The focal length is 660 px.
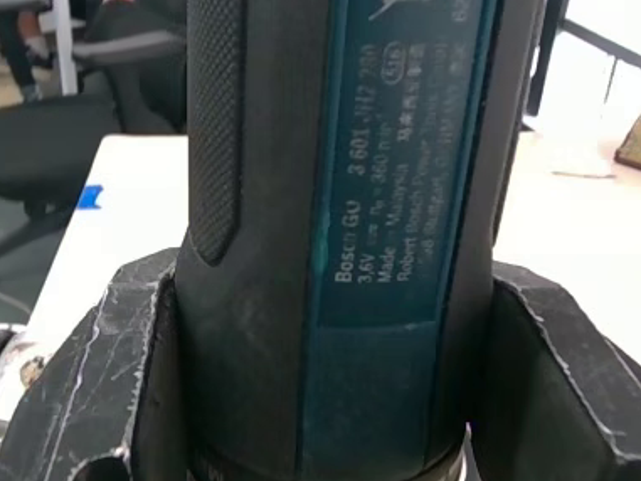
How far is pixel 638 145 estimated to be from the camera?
620 millimetres

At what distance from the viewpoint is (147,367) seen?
0.206 feet

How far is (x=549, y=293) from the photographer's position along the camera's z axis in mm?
77

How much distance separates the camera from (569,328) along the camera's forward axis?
0.07m

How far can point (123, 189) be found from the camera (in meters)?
0.54

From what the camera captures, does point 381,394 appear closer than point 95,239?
Yes

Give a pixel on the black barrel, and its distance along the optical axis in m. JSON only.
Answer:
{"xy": [357, 135], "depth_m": 0.060}

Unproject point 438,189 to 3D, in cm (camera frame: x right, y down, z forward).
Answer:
(1.1, -0.5, 6.4)

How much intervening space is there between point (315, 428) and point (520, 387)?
0.073 feet

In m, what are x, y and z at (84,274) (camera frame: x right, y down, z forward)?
(-0.159, 0.024, 0.442)

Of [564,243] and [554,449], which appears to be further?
[564,243]

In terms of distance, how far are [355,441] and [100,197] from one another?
494mm

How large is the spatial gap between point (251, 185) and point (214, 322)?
0.02 meters

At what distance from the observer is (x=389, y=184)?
0.06 meters

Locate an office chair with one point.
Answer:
(63, 135)

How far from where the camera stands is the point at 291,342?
2.69 inches

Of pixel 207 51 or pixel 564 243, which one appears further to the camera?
pixel 564 243

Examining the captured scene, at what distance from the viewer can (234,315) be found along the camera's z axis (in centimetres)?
6.9

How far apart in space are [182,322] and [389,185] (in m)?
0.03
